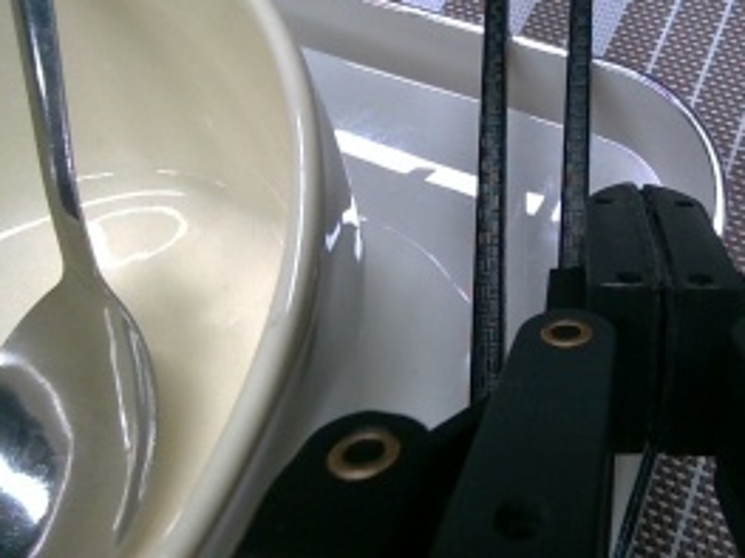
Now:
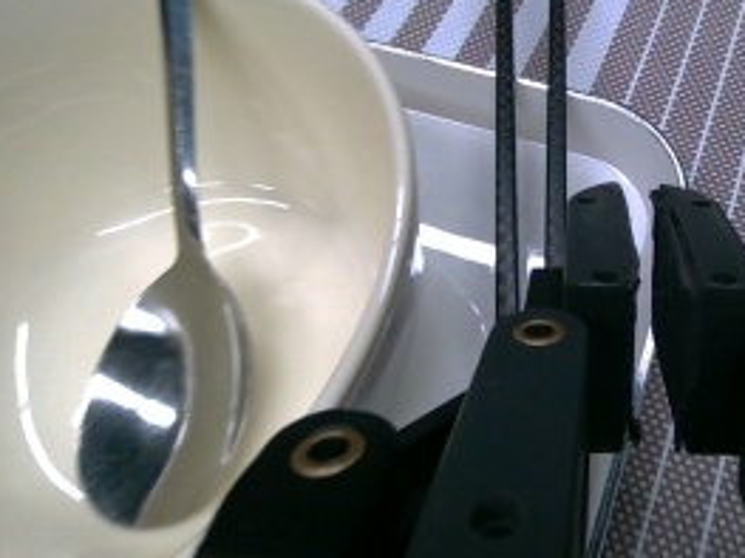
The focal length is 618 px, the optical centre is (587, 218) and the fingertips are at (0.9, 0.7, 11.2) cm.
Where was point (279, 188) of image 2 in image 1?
[186, 171]
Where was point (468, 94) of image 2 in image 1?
[452, 55]
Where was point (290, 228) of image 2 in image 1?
[217, 222]
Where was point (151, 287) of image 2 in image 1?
[29, 310]
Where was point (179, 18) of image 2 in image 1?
out of view
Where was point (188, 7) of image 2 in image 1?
out of view
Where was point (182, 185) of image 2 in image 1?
[55, 182]
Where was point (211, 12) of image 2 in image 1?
out of view
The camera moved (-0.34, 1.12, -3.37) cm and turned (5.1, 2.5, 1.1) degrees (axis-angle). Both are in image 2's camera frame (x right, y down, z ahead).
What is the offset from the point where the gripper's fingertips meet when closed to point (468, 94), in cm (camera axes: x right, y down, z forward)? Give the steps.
Same point in image 1: (452, 55)
Lens distortion: small
With the camera's turn undone = (452, 55) rotated by (-5.1, -2.5, -1.1) degrees = (424, 114)
Disparity in x = 424 - 468 = -44 px
Pixels from centre = 424 - 587 = -163 px
Depth = (focal length * move right - pixels from centre * move ahead) / disparity = (618 * (-0.34) - (-163) * (-3.37)) / (-44) = (-210.12 - 549.31) / (-44) = -759.43 / (-44) = 17.3 cm
Right of the camera = (x - centre x) * depth / focal length = (468 - 587) * 17.3 / 618 = -3.3 cm
Down from the camera = (y - centre y) * depth / focal length = (94 - 218) * 17.3 / 618 = -3.5 cm
Offset = (right, down, depth) - fingertips = (-3.3, -3.5, 17.3) - (0.9, 0.7, 11.2) = (-4.2, -4.2, 6.1) cm
Would closing now pinch that exact spot? no
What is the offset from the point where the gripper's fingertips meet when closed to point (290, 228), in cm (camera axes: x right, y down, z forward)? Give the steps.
Same point in image 1: (217, 222)
Lens distortion: small
With the camera's turn undone = (217, 222) rotated by (-5.1, -2.5, -1.1) degrees = (178, 286)
Disparity in x = 178 - 290 = -112 px
Pixels from centre = 178 - 587 = -409 px
Depth = (focal length * move right - pixels from centre * move ahead) / disparity = (618 * (-0.34) - (-409) * (-3.37)) / (-112) = (-210.12 - 1378.33) / (-112) = -1588.45 / (-112) = 14.2 cm
Right of the camera = (x - centre x) * depth / focal length = (290 - 587) * 14.2 / 618 = -6.8 cm
Down from the camera = (y - centre y) * depth / focal length = (228 - 218) * 14.2 / 618 = 0.2 cm
Offset = (right, down, depth) - fingertips = (-6.8, 0.2, 14.2) - (0.9, 0.7, 11.2) = (-7.7, -0.5, 3.0) cm
Would closing now pinch that exact spot? no
